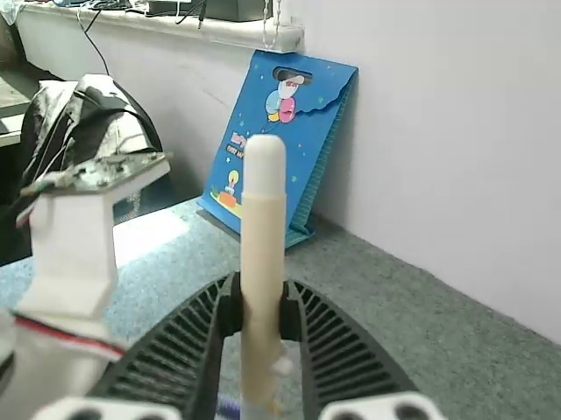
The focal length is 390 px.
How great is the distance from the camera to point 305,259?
514 mm

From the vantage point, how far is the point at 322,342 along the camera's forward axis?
0.315 ft

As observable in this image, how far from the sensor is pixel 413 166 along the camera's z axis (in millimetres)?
484

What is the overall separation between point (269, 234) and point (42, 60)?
5.883ft

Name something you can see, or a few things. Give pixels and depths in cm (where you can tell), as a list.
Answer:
- cream pen [262, 262]: 11.9 cm
- blue gift bag [280, 130]

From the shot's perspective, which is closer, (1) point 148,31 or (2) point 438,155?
(2) point 438,155

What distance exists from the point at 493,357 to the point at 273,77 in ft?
1.418

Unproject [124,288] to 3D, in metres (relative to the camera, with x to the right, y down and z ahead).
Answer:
(-0.194, 0.092, 0.468)

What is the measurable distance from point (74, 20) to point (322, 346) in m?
1.354

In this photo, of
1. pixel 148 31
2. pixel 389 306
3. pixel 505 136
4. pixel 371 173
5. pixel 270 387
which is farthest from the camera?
pixel 148 31

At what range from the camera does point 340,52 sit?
0.504 m

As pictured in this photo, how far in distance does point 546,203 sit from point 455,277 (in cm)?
14.3

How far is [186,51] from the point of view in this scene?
0.770 meters

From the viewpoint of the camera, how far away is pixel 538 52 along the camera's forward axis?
35.1 centimetres

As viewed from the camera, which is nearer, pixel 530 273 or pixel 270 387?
pixel 270 387

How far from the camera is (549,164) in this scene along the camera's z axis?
1.231 feet

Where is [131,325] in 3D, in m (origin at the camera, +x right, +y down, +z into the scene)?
(-0.167, 0.121, 0.421)

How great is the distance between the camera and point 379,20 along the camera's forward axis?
453 mm
